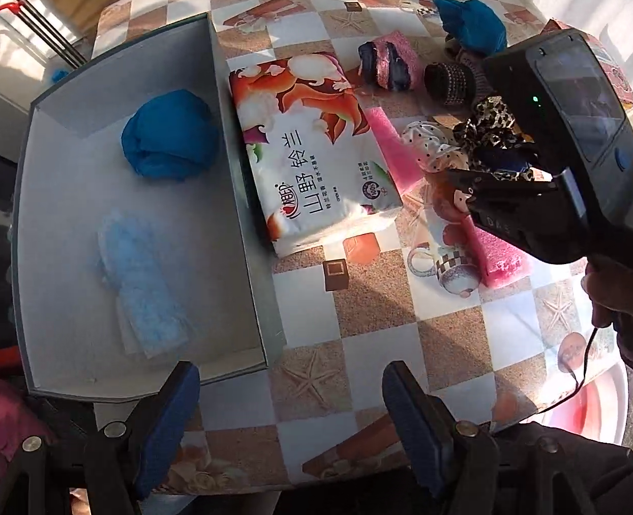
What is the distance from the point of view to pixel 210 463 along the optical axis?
22.0 cm

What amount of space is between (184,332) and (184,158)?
0.140 meters

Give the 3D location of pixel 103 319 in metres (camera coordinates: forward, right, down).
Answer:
(0.245, -0.203, 0.056)

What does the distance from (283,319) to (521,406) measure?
9.55 inches

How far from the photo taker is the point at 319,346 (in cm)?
24.5

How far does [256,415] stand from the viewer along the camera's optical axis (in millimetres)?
231

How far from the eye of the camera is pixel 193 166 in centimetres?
25.2

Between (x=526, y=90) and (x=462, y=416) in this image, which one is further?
(x=462, y=416)

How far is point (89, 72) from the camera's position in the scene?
197mm

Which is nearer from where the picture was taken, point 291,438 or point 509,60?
point 509,60

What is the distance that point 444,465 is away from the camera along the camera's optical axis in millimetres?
60

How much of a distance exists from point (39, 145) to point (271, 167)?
25.3cm

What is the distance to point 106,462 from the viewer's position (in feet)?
0.165

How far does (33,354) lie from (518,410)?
0.431 m

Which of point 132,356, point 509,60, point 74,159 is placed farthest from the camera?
point 74,159

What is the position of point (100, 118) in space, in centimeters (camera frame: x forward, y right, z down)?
(26.3, -23.4, -16.3)

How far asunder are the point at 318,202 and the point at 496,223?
0.359ft

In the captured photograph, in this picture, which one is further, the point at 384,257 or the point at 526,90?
the point at 384,257

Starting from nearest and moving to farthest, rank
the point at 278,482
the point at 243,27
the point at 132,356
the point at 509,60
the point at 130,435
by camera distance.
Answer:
the point at 130,435, the point at 509,60, the point at 278,482, the point at 132,356, the point at 243,27

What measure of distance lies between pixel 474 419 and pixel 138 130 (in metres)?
0.384

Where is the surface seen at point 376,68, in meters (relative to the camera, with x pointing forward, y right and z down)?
(0.245, 0.057, -0.173)

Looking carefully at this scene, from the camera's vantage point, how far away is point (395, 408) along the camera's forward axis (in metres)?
0.096

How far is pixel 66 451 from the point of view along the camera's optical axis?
53mm
